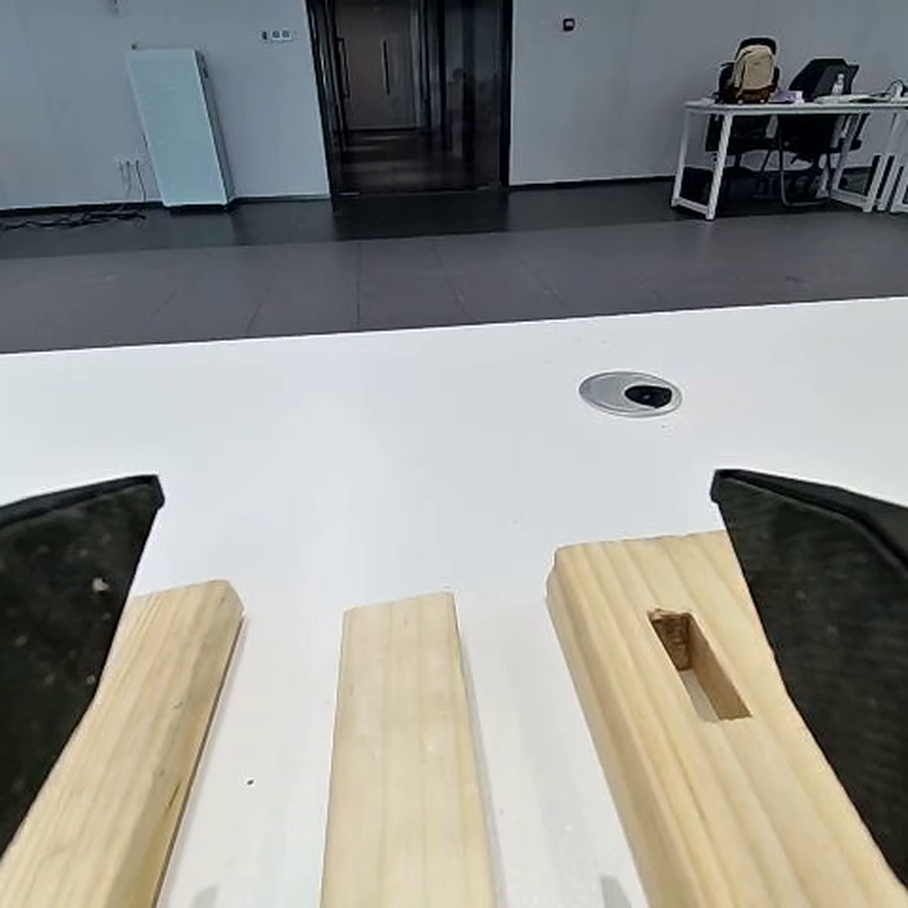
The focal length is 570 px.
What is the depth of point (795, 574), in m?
0.07
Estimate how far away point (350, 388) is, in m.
0.40
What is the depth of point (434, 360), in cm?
43.1
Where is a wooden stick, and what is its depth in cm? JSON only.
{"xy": [407, 840], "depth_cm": 13.5}
